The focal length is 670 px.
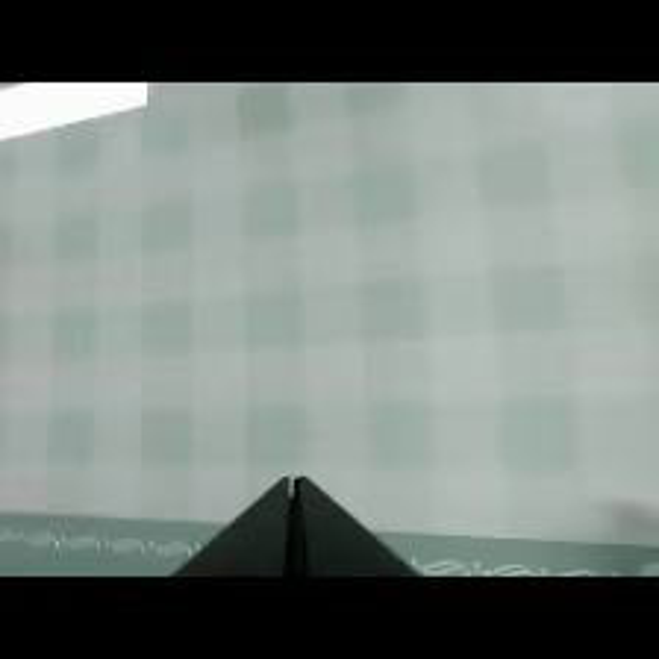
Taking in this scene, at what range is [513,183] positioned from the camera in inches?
15.85

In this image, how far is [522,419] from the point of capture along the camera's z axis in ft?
1.263

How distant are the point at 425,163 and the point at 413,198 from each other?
2.3cm

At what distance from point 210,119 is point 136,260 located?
0.114 meters

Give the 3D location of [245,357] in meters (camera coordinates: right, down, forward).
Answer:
(-0.027, -0.006, 0.446)

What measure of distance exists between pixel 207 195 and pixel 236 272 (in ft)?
0.203

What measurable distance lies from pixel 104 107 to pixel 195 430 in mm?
262

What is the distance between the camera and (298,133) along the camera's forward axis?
45.6cm

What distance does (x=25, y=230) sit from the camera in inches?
20.57

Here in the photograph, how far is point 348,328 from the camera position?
1.393 feet

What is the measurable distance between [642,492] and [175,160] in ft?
1.206

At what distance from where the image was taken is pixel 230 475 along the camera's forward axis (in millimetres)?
440

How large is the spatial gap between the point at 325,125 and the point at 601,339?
0.222 meters

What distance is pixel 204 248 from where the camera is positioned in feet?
1.531

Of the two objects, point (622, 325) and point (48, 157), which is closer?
point (622, 325)

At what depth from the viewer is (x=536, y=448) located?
1.248ft

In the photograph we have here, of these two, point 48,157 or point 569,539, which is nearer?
point 569,539

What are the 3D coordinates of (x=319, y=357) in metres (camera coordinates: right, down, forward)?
(0.021, -0.006, 0.429)

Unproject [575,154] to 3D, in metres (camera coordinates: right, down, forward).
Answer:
(0.167, -0.122, 0.390)

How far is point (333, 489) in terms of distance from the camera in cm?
41.7

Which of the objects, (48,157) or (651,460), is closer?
(651,460)
